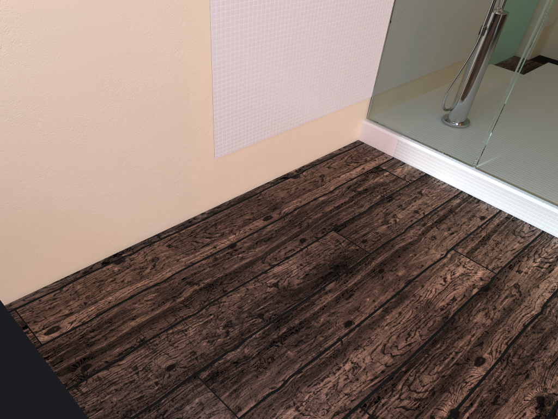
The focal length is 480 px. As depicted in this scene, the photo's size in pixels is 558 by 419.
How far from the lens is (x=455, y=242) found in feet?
6.98

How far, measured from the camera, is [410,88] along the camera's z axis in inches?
95.3

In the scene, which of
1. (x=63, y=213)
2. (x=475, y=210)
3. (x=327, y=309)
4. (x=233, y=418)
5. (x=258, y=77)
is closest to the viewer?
(x=233, y=418)

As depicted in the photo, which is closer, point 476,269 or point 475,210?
point 476,269

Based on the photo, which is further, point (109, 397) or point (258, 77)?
point (258, 77)

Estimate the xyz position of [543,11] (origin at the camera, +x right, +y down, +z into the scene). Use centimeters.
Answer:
(102, -84, 186)

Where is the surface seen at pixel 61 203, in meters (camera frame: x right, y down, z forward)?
(-0.73, -0.08, 1.62)

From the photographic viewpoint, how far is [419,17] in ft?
7.30

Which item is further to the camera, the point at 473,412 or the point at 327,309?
the point at 327,309

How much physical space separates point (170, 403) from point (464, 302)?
44.9 inches

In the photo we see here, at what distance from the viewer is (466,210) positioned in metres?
2.31

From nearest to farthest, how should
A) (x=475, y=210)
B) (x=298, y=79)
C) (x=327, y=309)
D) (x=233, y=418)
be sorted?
(x=233, y=418)
(x=327, y=309)
(x=298, y=79)
(x=475, y=210)

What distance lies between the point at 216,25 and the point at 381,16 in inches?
38.7

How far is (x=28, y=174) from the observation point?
4.84ft

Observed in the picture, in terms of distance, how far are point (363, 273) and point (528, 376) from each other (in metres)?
0.67

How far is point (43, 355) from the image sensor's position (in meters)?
1.57

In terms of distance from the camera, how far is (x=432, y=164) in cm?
250

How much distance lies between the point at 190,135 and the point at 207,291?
60 cm

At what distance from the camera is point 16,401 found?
60 cm

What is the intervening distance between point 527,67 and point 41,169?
1883 mm

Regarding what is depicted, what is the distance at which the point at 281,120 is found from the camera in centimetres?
219

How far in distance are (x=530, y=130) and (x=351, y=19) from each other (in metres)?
0.92

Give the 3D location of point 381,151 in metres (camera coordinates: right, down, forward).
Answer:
(0.57, -0.43, 2.70)
